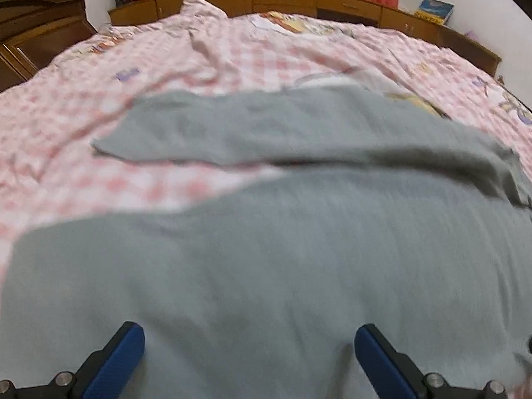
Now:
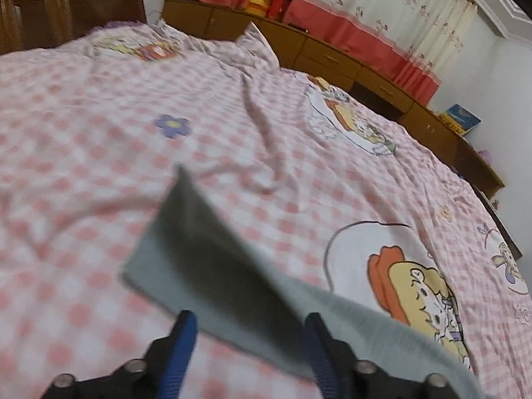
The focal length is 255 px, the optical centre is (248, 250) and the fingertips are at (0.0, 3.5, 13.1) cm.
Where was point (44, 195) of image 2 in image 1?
[38, 146]
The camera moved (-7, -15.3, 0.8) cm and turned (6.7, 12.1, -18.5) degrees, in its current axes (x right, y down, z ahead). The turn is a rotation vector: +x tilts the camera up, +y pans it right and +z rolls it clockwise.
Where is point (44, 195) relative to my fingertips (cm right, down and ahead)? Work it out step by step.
Match in image 1: (38, 146)
Lens distortion: too large to triangulate
Depth by eye ≈ 19.0 cm
Right of the camera ≈ -20.3 cm
Down from the camera ≈ -5.5 cm
Offset = (right, down, depth) − fingertips = (-20.3, -5.5, 19.0) − (0.0, 3.5, 13.1) = (-20.3, -9.0, 5.9) cm
Would closing now pinch that exact spot? no
